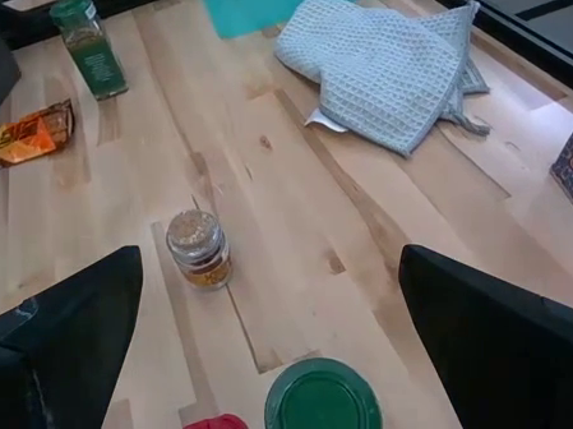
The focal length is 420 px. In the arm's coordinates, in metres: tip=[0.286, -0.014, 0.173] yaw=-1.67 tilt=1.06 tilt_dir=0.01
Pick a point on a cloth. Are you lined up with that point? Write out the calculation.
Cloth: pixel (391, 63)
Spot straight below the gripper: (307, 364)
Offset right in the picture ≈ 0.105 m
Offset up in the picture ≈ 0.305 m
Picture right, in the arm's axes = (cos(yaw), sin(yaw)) = (cos(-1.67), sin(-1.67)) = (-0.099, -0.995)
Picture up, in the arm's axes = (-sin(yaw), cos(yaw)) = (0.995, -0.099)
Move = offset right × picture right + offset up × picture up = 0.105 × (-0.099, -0.995) + 0.305 × (0.995, -0.099) = (0.293, -0.135) m
New position = tip + move = (0.286, -0.014) + (0.293, -0.135) = (0.579, -0.149) m
Length of the move = √(0.293² + (-0.135)²) = 0.323 m
Lined up (within 0.02 m)? 0.323 ≥ 0.02, so no
